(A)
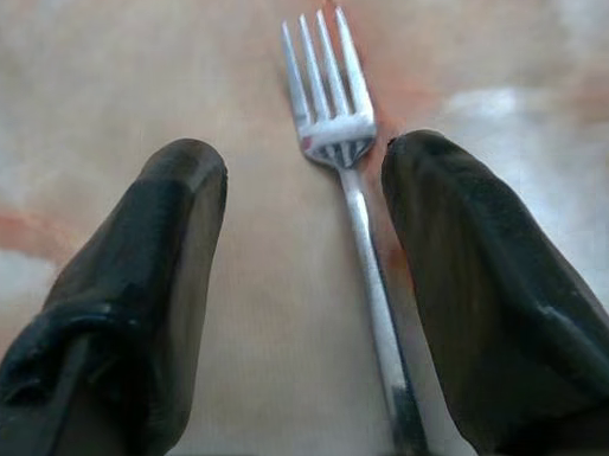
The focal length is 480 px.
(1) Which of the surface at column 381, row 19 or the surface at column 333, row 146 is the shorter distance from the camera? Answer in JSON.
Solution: {"estimate": "surface at column 333, row 146"}
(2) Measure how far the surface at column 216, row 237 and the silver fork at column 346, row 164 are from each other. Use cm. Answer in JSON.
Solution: {"estimate_cm": 4.5}
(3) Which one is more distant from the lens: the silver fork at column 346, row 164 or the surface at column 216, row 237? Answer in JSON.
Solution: {"estimate": "silver fork at column 346, row 164"}
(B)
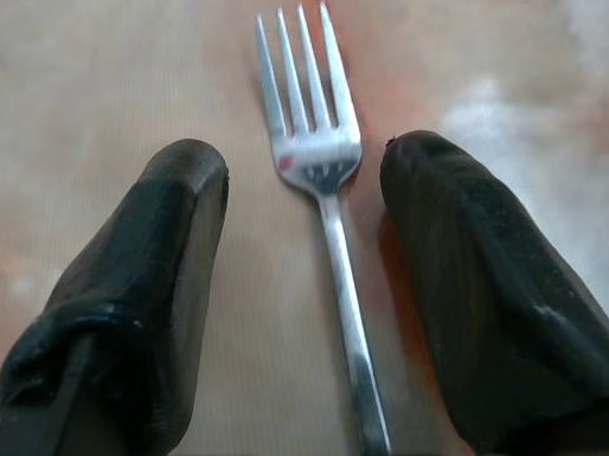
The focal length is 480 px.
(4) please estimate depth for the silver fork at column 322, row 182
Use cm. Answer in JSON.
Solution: {"estimate_cm": 11.0}
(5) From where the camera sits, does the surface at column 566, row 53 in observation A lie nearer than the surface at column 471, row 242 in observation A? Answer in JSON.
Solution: {"estimate": false}
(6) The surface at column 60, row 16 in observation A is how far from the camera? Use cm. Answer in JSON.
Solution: {"estimate_cm": 20.9}
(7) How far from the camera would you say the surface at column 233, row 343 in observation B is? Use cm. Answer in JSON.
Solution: {"estimate_cm": 9.8}
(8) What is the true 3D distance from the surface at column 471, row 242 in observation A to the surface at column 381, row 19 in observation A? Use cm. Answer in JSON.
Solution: {"estimate_cm": 11.9}
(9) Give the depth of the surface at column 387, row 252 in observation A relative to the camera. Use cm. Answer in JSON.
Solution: {"estimate_cm": 11.7}
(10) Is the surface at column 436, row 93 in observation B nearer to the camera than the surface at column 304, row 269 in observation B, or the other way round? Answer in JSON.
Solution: {"estimate": "surface at column 304, row 269 in observation B"}
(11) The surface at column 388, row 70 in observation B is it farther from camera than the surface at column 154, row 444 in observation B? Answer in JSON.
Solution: {"estimate": true}
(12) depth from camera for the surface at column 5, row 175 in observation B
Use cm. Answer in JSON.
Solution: {"estimate_cm": 12.8}
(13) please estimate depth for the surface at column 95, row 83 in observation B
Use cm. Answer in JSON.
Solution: {"estimate_cm": 14.1}
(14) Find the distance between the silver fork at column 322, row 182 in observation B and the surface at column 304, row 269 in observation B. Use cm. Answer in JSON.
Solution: {"estimate_cm": 2.1}
